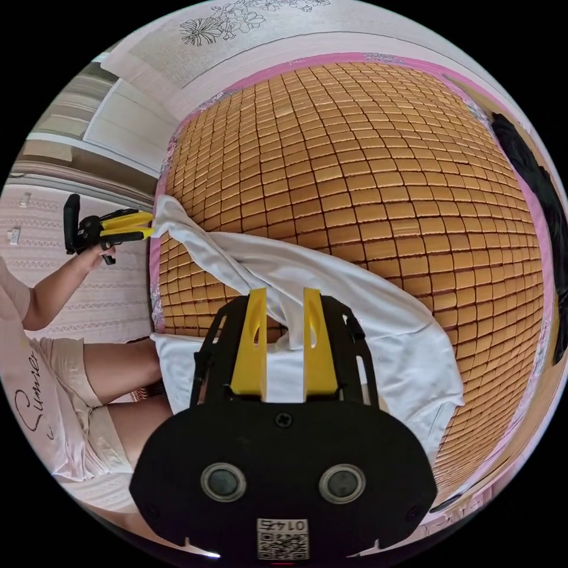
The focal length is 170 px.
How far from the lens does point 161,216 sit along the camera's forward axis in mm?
328

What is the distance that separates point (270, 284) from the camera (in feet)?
0.75

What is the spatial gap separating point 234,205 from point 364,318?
27.4 centimetres

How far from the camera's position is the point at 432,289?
6.68 inches

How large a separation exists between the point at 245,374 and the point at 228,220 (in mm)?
270

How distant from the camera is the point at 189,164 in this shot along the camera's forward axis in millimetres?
315

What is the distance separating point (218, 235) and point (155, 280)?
244 mm

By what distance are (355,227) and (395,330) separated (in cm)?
14.5

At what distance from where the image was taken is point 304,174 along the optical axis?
8.85 inches

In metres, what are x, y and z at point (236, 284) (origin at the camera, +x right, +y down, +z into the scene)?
(-0.076, -0.005, 0.251)

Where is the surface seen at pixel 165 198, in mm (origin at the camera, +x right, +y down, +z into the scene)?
(-307, -229, 322)

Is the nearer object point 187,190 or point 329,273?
point 329,273

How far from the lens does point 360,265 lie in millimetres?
203

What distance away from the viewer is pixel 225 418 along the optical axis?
43 mm

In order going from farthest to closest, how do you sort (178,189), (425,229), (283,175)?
(178,189)
(283,175)
(425,229)

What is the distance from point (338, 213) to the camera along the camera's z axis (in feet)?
0.69

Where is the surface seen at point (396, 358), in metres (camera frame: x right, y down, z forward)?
(0.153, 0.096, 0.186)

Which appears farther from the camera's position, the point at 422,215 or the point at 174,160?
the point at 174,160

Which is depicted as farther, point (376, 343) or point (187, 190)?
point (187, 190)

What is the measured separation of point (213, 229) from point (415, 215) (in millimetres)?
331

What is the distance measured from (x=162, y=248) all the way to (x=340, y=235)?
1.326 ft

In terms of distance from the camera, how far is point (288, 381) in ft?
0.77

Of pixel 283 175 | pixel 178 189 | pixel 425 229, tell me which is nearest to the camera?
pixel 425 229
